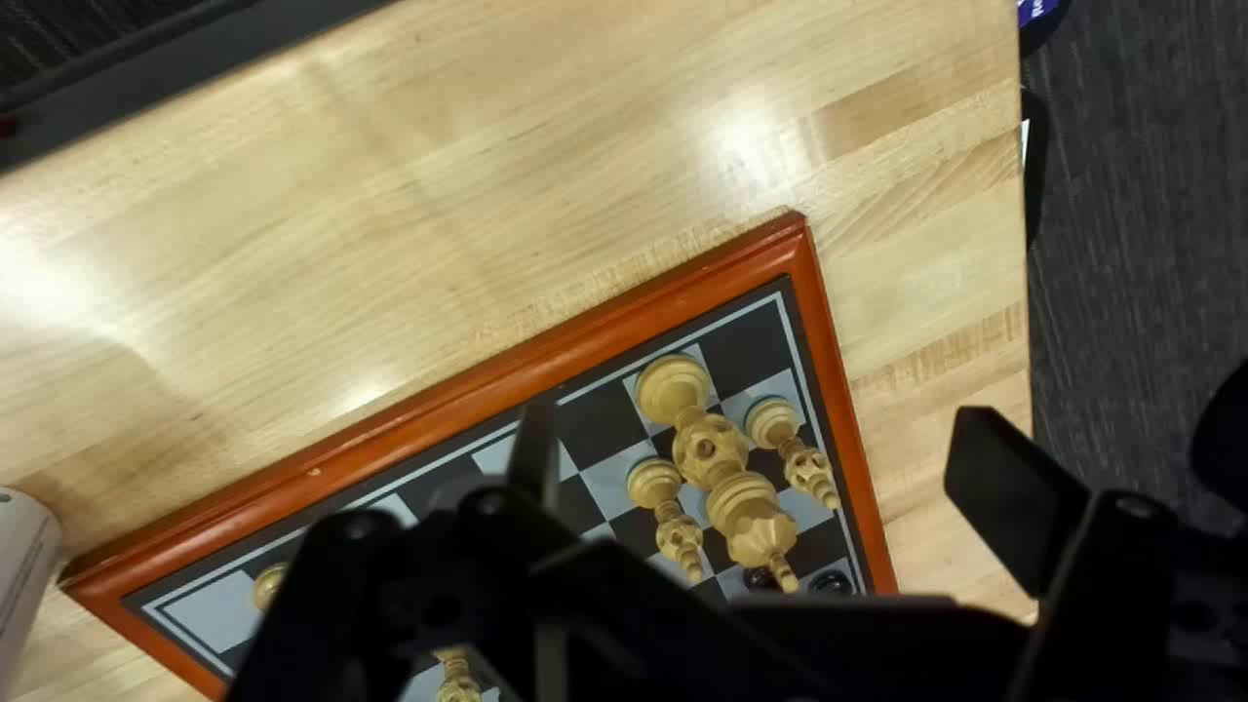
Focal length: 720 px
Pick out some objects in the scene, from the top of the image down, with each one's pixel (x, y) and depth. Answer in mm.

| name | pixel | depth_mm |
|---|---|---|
| wooden chess board | [752, 310] | 339 |
| beige chess piece | [772, 423] | 360 |
| beige chess piece | [710, 452] | 295 |
| beige chess piece | [653, 484] | 356 |
| black chess piece | [760, 578] | 420 |

